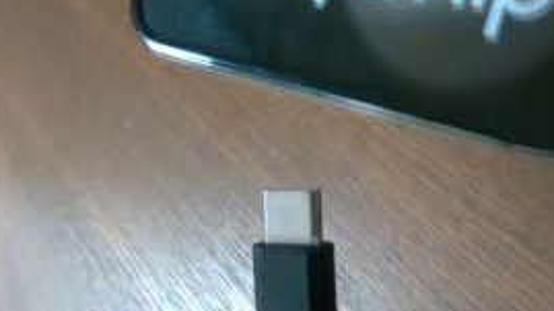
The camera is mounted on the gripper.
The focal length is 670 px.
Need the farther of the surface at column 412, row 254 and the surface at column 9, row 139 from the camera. The surface at column 9, row 139.
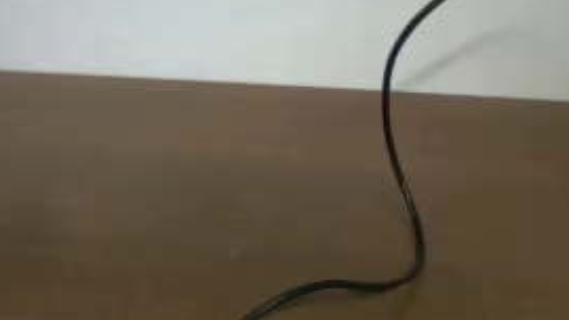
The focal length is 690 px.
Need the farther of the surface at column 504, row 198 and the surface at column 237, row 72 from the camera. The surface at column 237, row 72.
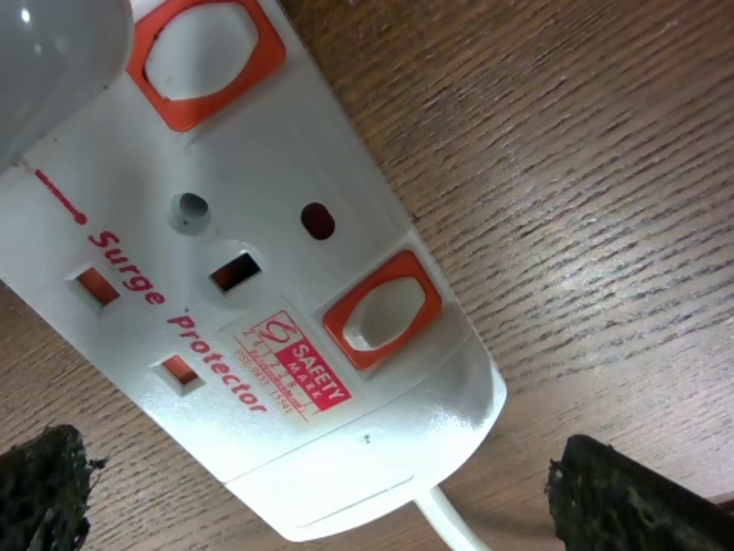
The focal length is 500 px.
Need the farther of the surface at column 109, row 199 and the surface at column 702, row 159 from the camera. The surface at column 702, row 159.
